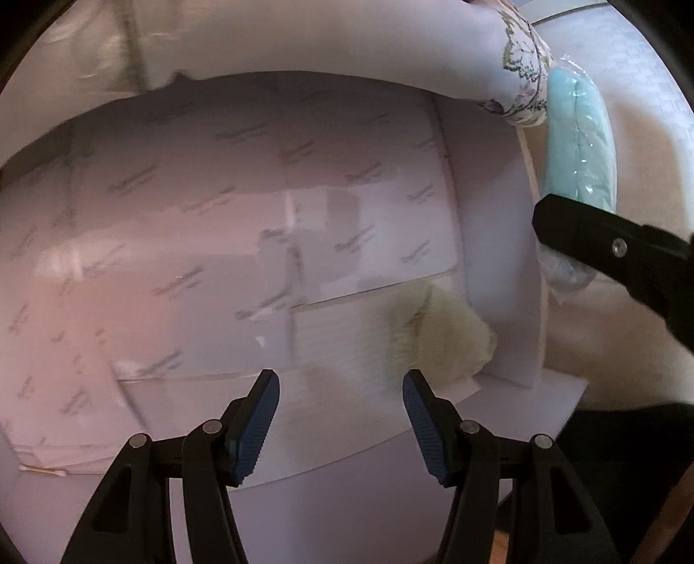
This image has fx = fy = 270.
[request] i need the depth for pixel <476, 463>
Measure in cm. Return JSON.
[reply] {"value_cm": 5.4}
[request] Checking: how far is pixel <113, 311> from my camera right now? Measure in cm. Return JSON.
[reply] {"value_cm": 15.1}
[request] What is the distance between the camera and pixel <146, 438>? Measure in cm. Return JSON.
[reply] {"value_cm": 6.2}
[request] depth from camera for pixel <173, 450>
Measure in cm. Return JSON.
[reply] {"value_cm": 6.2}
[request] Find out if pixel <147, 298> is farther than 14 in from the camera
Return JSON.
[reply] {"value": false}
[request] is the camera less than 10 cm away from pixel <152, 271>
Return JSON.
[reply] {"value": false}
